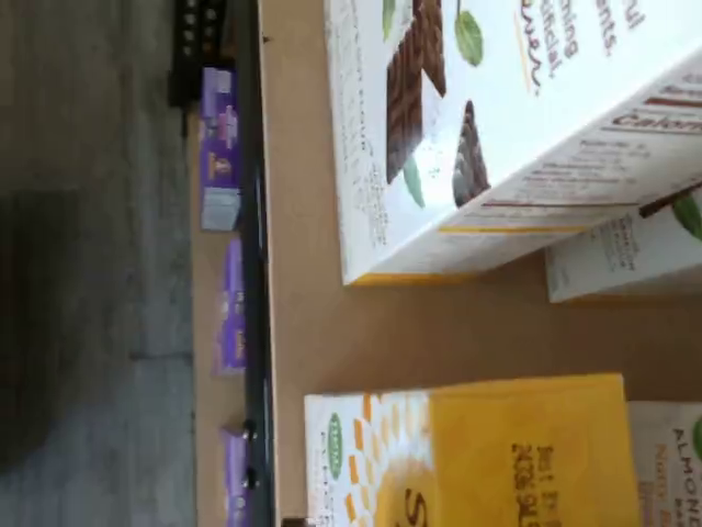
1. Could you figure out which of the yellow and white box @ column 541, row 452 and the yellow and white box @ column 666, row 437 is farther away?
The yellow and white box @ column 666, row 437.
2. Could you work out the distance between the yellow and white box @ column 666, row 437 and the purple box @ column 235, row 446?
49.7 cm.
